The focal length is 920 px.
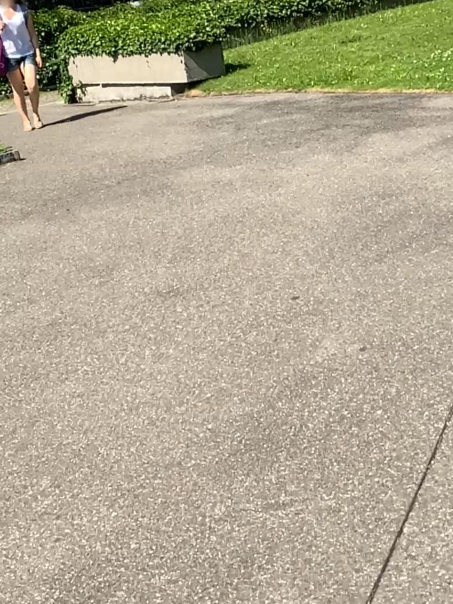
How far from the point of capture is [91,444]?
3.03 meters

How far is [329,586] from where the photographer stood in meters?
2.18

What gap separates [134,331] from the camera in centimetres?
387

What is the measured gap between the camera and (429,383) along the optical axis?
9.87 feet

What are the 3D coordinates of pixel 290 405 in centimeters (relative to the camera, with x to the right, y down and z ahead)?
(21, 33, 304)

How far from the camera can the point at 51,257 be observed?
16.3 ft

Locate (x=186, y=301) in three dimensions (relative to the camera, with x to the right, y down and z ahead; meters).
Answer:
(-0.17, -0.01, 4.09)

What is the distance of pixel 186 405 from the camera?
10.4 ft

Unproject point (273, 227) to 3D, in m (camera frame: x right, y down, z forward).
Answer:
(0.25, -0.39, 4.82)

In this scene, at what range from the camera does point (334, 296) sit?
3851mm

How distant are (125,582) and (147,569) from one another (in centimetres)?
6

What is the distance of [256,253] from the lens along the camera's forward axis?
4.50 m

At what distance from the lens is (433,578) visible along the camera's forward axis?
7.04 ft
